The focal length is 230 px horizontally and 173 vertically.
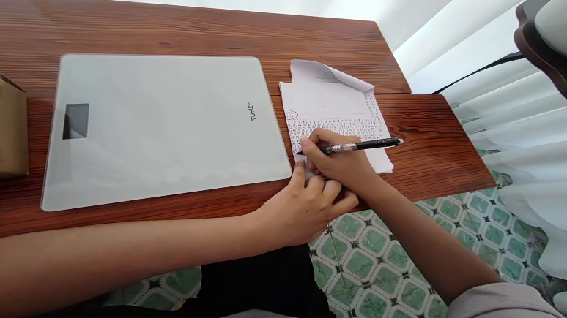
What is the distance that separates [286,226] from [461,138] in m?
0.395

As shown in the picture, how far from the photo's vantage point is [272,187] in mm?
314

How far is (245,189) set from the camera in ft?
0.985

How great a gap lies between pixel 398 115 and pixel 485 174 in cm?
20.0

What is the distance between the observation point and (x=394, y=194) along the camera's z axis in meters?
0.301

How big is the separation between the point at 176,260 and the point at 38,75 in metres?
0.359

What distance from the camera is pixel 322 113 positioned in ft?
1.199

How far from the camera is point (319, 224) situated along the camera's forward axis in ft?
0.927

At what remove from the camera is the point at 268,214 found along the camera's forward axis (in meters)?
0.261

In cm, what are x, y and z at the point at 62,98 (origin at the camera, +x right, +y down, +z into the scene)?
(-26.6, -9.7, 26.6)

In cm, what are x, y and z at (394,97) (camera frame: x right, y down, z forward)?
(20.7, -15.3, 42.3)

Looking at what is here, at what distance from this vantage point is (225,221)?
24.9 cm

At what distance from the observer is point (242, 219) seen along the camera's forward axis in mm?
254

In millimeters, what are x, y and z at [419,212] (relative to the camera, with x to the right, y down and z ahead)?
(169, 86, 302)

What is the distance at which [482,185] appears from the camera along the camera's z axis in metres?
0.410

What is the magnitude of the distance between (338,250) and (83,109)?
0.847 metres

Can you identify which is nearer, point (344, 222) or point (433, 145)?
point (433, 145)

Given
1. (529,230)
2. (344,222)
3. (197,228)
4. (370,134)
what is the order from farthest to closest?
1. (529,230)
2. (344,222)
3. (370,134)
4. (197,228)

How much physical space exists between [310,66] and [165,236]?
0.377 meters

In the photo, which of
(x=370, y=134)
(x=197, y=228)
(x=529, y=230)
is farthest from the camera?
(x=529, y=230)

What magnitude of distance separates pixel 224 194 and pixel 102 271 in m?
0.135

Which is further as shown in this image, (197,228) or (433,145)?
(433,145)
